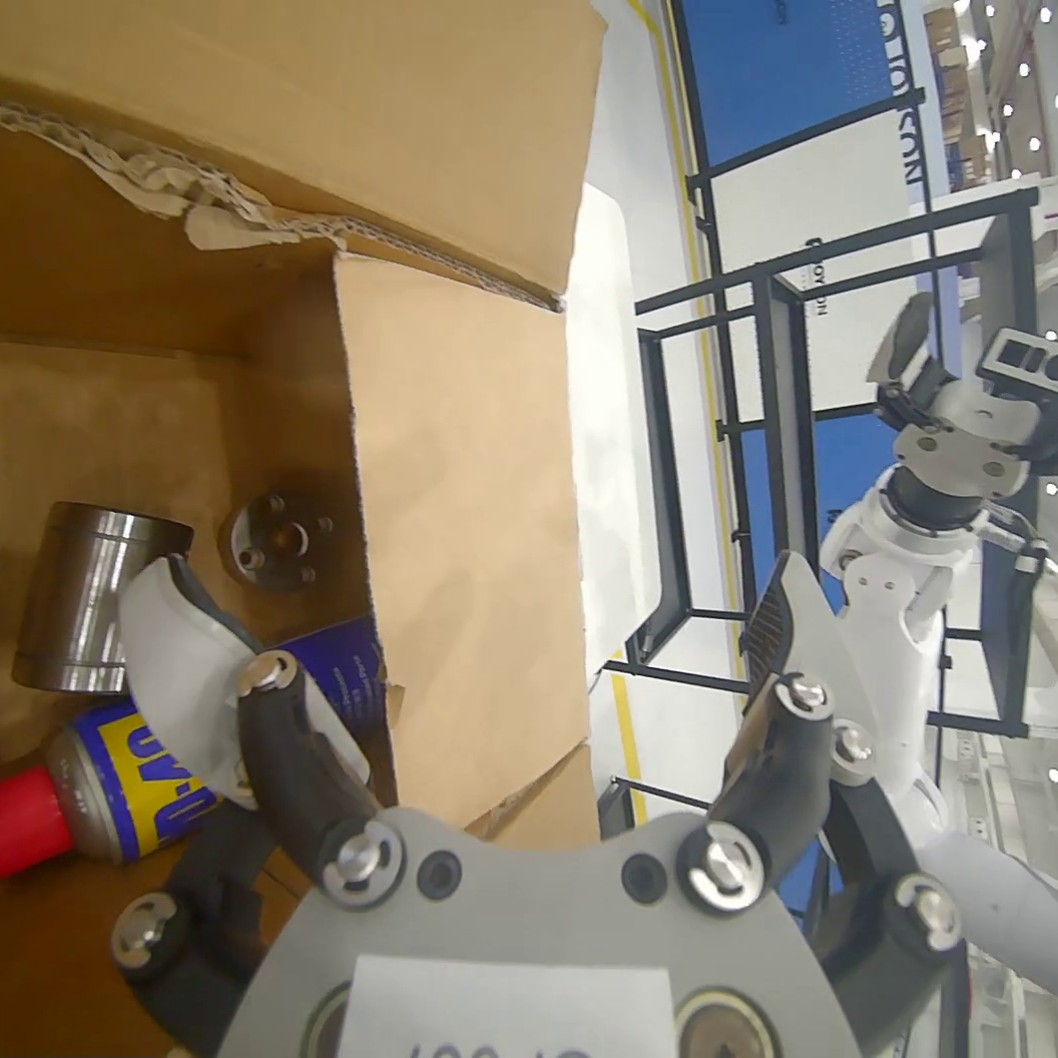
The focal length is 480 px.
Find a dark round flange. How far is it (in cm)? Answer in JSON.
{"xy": [278, 542], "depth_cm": 26.2}
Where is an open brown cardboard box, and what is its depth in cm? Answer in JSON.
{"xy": [452, 452], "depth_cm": 18.7}
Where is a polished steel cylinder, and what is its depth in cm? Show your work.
Location: (92, 600)
Endpoints: (78, 694), (124, 511)
Span in the image = √((124 - 78)² + (694 - 511)²) = 189 px
Real span ≈ 7.2 cm
Distance from the camera = focal length × real span / span in the image = 480 × 7.2 / 189 = 18.3 cm
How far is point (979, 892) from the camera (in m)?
0.39
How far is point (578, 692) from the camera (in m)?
0.26
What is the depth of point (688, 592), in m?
1.42
